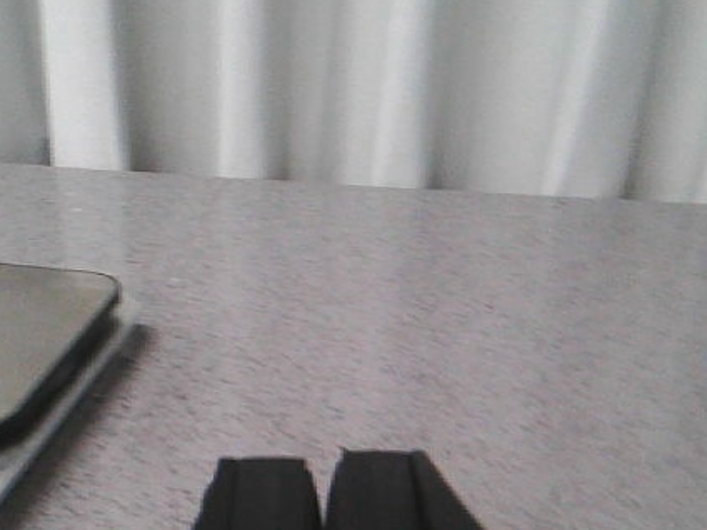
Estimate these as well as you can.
estimated depth of the spot at x=239, y=132 ... 68.5 cm
estimated depth of the spot at x=137, y=404 ... 38.2 cm
estimated depth of the spot at x=24, y=260 ... 52.1 cm
estimated depth of the spot at x=72, y=487 ... 32.5 cm
estimated depth of the spot at x=319, y=327 ... 46.2 cm
estimated depth of the spot at x=679, y=392 ... 42.1 cm
dist the spot at x=137, y=404 to the spot at x=679, y=392 ... 26.7 cm
d(the spot at x=24, y=260, the spot at x=239, y=132) ... 22.9 cm
